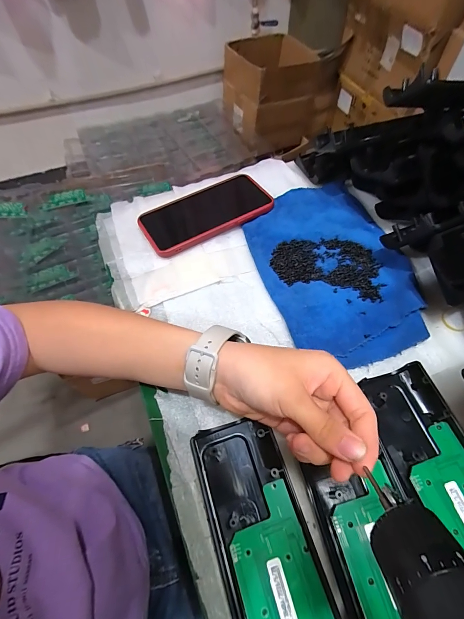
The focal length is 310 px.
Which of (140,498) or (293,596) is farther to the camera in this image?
(140,498)

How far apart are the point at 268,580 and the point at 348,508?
7.6 centimetres

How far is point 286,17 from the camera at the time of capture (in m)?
1.30

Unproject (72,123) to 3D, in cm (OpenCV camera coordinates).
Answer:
(-68.0, -79.4, 139.9)

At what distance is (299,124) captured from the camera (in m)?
1.57

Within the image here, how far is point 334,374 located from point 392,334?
0.13 metres

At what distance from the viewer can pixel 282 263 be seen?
0.36 metres

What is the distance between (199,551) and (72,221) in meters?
0.81

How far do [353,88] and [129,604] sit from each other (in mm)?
1851

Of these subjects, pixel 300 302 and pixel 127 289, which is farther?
pixel 127 289

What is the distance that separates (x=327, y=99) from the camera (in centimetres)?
153.5

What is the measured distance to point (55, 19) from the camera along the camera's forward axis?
114.3cm

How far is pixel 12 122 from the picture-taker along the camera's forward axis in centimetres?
131.7

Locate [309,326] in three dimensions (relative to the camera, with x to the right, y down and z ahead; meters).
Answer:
(0.081, 0.018, 0.315)

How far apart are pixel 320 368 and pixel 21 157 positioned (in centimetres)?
164.0

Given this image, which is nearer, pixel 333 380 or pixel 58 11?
pixel 333 380

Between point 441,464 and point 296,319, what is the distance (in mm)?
173

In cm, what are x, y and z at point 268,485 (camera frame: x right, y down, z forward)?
(2.9, 13.9, 23.8)

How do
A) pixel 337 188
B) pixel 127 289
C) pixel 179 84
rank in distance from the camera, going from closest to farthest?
1. pixel 127 289
2. pixel 337 188
3. pixel 179 84

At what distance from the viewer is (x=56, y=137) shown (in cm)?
138.6

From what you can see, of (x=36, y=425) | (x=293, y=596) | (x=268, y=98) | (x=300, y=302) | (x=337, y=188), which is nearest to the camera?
(x=293, y=596)

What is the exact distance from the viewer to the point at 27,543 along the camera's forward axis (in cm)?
23.8

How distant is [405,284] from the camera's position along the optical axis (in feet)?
1.08
